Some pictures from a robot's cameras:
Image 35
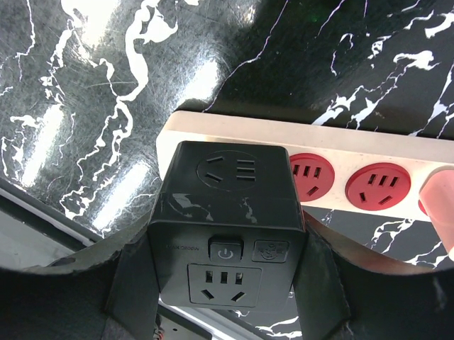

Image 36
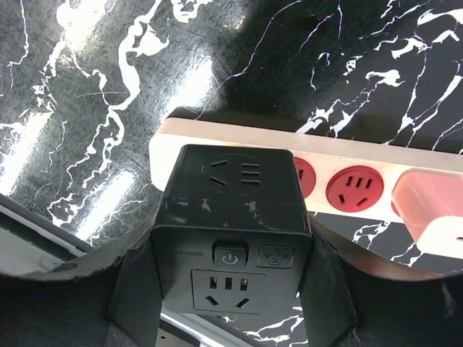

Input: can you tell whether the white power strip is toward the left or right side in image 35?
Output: right
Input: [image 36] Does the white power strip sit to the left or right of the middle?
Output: right
